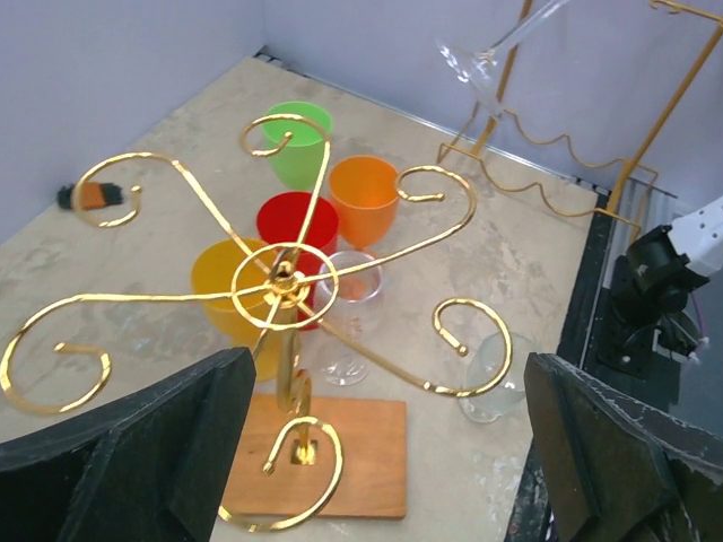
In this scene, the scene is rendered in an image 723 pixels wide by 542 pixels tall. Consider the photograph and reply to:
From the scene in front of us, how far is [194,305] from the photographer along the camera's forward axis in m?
0.624

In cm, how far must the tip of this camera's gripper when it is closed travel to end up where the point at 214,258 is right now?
36.4

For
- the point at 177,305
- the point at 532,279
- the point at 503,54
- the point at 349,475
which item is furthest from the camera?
the point at 503,54

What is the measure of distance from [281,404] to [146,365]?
0.314 m

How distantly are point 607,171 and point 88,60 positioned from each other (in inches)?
31.73

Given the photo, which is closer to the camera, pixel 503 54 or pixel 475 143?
pixel 503 54

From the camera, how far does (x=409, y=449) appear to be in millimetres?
532

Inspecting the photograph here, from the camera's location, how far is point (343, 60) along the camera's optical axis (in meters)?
0.928

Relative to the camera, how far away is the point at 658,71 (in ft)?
2.199

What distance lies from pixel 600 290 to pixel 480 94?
0.382 m

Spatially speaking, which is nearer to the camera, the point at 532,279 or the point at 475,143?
the point at 532,279

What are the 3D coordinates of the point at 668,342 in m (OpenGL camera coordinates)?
(0.415, -0.097, -0.612)

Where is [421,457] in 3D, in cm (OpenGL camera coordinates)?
(6.7, -20.6, -52.7)

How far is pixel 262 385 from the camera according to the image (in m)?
0.567

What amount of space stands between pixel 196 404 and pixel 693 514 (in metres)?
0.097

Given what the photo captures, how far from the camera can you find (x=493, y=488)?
1.675 ft

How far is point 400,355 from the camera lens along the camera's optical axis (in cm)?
59.9

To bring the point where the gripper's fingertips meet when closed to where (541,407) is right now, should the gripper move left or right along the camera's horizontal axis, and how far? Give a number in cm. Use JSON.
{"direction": "right", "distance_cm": 4.0}

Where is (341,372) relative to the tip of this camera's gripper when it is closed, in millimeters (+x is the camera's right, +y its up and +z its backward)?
(-30, -95, -433)

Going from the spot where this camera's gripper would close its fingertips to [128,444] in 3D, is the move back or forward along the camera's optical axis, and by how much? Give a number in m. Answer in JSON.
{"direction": "back", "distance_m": 0.061}

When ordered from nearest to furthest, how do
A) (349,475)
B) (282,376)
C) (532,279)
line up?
1. (282,376)
2. (349,475)
3. (532,279)

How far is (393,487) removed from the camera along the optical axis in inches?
19.29

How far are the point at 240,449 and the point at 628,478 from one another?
0.485 meters

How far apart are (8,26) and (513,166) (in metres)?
0.701

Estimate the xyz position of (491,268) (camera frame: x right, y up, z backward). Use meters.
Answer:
(0.190, 0.004, -0.689)

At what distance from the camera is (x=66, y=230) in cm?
67.8
